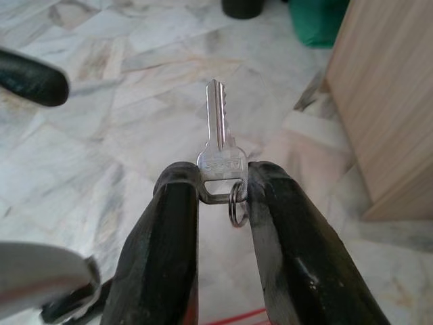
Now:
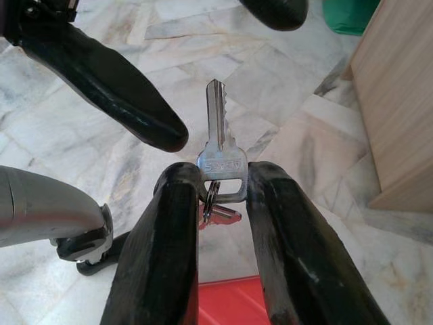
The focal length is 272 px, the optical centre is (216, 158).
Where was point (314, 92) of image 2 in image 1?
[294, 108]
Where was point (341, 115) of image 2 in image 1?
[323, 128]
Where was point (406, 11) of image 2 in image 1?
[370, 24]
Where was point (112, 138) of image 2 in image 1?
[93, 177]
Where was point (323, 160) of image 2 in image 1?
[311, 176]
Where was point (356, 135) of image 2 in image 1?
[340, 146]
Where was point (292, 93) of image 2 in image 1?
[272, 111]
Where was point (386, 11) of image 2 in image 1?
[352, 25]
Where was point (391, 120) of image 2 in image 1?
[372, 131]
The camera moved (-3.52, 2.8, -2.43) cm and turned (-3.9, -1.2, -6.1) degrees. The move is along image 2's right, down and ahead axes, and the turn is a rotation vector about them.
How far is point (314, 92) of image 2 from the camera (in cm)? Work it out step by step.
Match in image 1: (294, 108)
Lens distortion: small
Corrected for the turn = (294, 108) rotated by (3.9, 1.2, 6.1) degrees = (307, 97)
Disparity in x = 307 - 314 = -7 px, too small to triangulate
Depth: about 106.8 cm
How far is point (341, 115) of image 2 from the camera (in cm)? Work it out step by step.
Match in image 1: (323, 128)
Lens distortion: small
Corrected for the turn = (323, 128) rotated by (3.9, 1.2, 6.1) degrees = (334, 121)
Disparity in x = 334 - 341 = -7 px, too small to triangulate
Depth: about 101.4 cm
